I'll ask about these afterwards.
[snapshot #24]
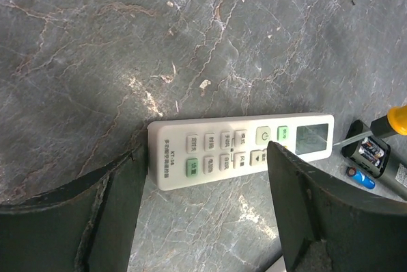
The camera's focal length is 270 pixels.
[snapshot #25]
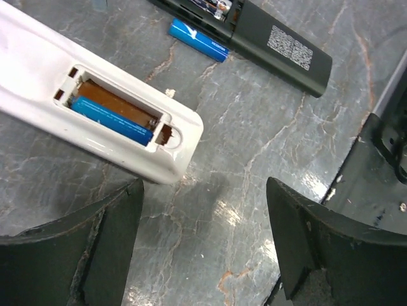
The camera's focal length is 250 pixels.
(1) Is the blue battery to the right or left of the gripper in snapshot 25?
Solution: left
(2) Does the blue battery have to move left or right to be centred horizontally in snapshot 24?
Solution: left
